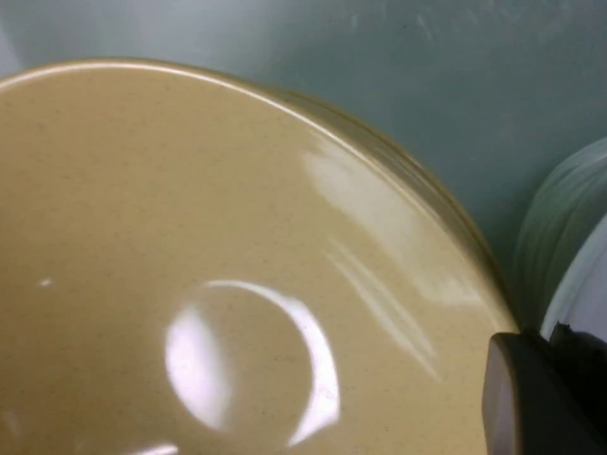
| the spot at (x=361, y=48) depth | 272 mm. |
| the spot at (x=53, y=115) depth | 177 mm. |
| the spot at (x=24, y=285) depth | 227 mm. |
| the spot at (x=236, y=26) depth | 292 mm. |
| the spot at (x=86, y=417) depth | 246 mm. |
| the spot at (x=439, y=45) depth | 259 mm. |
